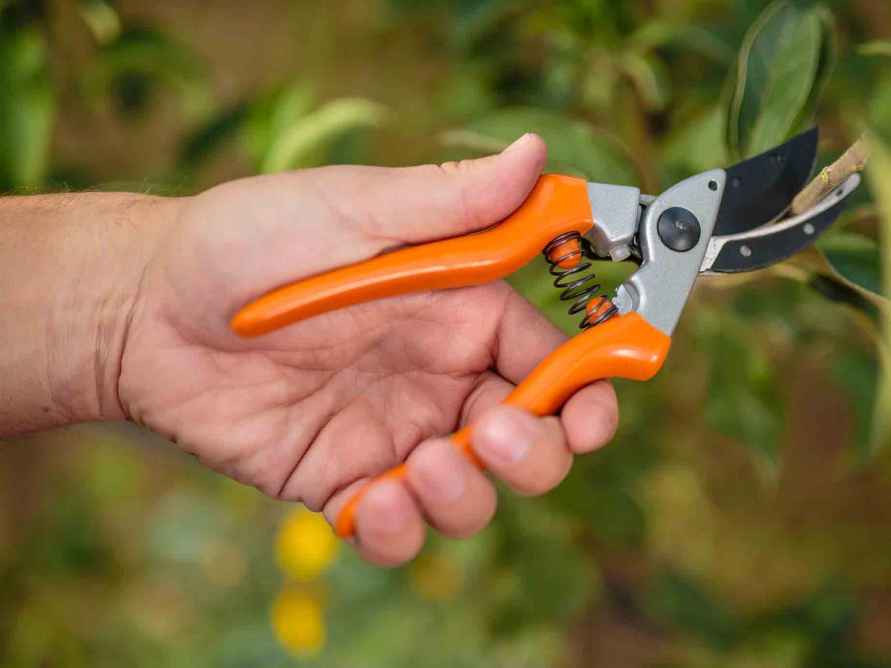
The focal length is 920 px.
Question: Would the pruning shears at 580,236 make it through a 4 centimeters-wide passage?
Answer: No

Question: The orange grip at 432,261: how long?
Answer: Roughly 11.8 centimeters

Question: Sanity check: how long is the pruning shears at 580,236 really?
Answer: Roughly 20.2 centimeters

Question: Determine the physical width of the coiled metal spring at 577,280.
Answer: Roughly 1.2 centimeters

